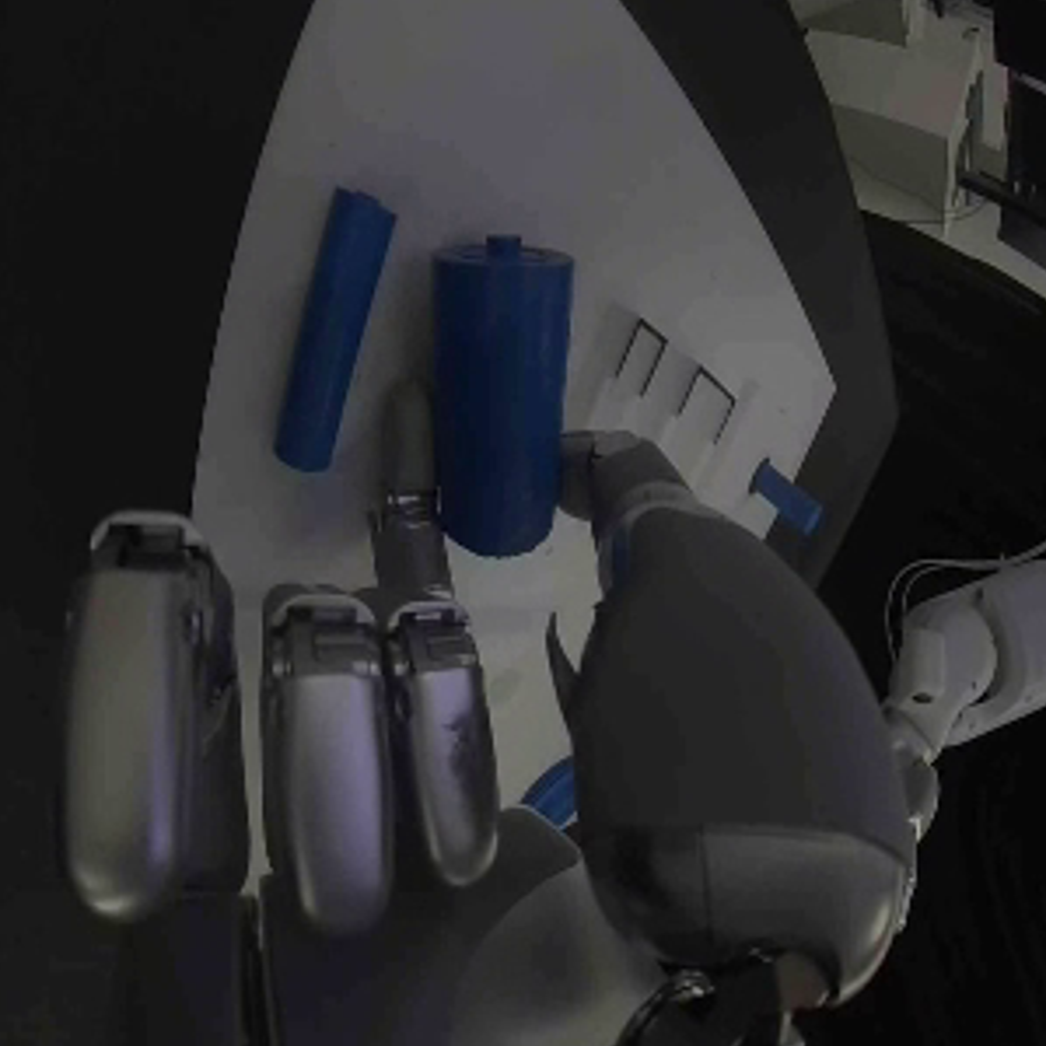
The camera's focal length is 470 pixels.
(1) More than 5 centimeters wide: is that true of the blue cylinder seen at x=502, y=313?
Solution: no
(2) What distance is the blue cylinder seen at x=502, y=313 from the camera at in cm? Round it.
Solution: 10 centimeters
